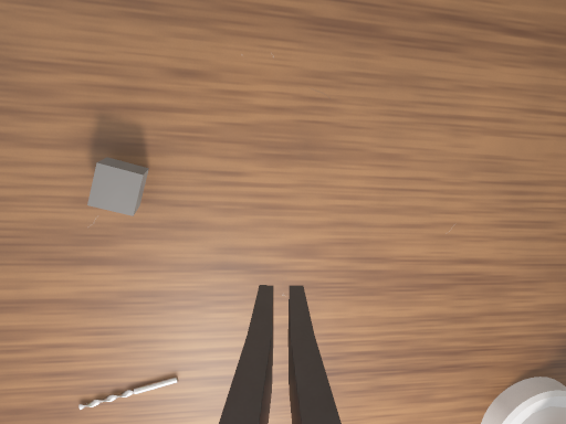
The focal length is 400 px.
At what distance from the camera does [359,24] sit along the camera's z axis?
23.8cm

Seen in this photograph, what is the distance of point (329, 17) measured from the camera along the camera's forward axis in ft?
0.77

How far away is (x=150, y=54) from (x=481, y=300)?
11.27 inches

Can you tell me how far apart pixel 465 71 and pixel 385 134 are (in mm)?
66

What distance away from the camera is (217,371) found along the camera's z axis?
28.0cm

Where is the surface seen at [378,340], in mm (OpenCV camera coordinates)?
(71, 96, 299)

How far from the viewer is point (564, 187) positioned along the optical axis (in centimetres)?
29.5

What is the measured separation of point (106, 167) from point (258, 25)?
115 millimetres

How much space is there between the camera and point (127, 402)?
0.895ft

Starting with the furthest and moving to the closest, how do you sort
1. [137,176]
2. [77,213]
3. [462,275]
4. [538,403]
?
1. [538,403]
2. [462,275]
3. [77,213]
4. [137,176]

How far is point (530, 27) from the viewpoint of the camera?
0.26 meters

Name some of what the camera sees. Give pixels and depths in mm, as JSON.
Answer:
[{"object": "block", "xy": [117, 186], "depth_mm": 213}]

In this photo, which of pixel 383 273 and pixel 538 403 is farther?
pixel 538 403

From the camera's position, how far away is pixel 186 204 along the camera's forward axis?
9.69 inches

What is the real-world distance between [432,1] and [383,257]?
6.51 inches

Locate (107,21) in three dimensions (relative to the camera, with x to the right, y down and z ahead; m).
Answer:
(-0.093, -0.101, 0.213)

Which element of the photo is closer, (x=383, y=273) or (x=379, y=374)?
(x=383, y=273)

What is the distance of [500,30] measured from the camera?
255 mm
